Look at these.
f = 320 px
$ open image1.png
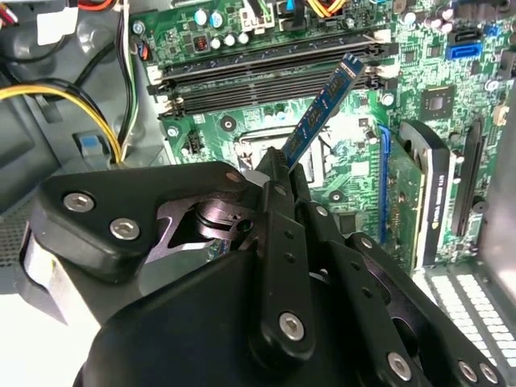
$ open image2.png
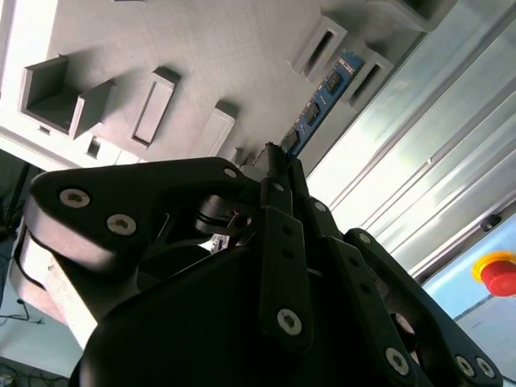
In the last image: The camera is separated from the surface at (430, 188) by 26.8 cm.
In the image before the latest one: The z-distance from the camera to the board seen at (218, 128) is 24.0 cm.
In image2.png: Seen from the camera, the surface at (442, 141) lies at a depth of 24.5 cm.
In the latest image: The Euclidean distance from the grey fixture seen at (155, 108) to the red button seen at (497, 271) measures 29.2 cm.
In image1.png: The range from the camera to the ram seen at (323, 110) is 14.9 cm.
